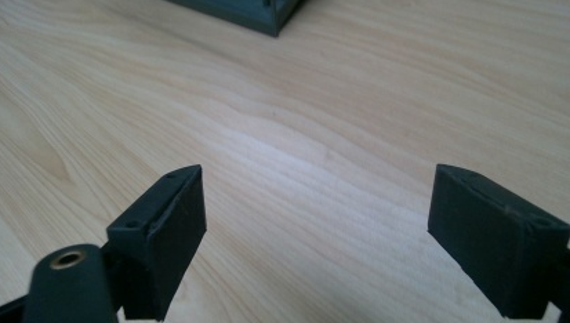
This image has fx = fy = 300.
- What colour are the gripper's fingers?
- Black
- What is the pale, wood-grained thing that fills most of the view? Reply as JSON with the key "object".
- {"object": "wooden or wood-effect surface"}
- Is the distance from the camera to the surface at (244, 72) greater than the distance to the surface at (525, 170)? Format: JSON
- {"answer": true}
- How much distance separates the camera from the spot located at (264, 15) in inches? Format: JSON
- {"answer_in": 10.2}
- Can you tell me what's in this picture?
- Two black gripper fingers reach in over a mostly bare, light wood-grained surface, with the corner of a dark object showing at the top edge.
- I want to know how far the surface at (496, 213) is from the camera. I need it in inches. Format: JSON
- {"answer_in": 2.8}
